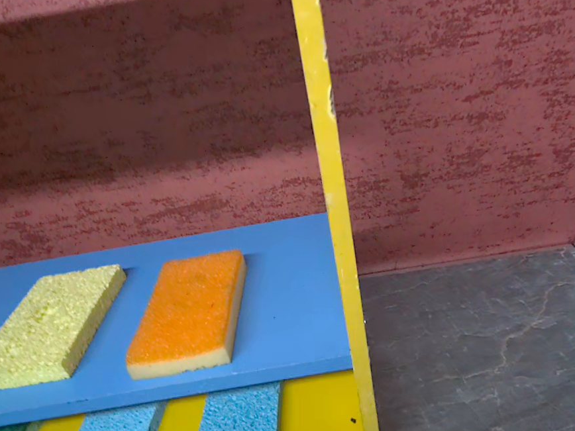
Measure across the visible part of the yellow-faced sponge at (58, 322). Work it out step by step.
True size ≈ 11.9 cm
Opposite edges: (6, 388), (103, 267)
Apparent size = √((103 − 6)² + (388 − 267)²) = 155 px
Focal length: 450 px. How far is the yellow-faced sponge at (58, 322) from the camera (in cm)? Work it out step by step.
Depth = focal length × true size ÷ apparent size = 450 × 11.9 ÷ 155 = 34.5 cm
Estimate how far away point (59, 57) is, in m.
0.48
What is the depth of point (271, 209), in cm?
58.9
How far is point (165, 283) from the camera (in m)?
0.36
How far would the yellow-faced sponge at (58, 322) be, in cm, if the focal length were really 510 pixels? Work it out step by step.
Depth = focal length × true size ÷ apparent size = 510 × 11.9 ÷ 155 = 39.2 cm
